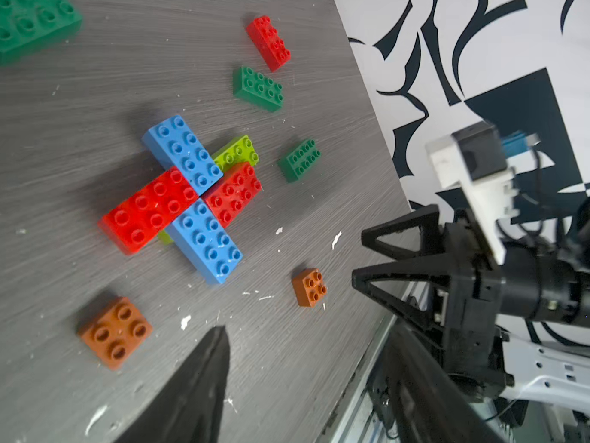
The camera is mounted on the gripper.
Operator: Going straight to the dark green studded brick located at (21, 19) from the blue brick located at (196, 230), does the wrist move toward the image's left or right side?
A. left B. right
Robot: A
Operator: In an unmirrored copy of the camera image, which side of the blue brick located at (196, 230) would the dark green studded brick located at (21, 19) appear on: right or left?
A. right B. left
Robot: B
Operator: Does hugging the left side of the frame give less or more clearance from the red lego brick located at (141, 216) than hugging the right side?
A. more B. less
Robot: B
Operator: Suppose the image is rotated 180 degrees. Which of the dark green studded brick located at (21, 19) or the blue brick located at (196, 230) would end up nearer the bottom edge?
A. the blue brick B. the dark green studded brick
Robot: B
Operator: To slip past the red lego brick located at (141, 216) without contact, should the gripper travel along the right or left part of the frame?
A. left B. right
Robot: B
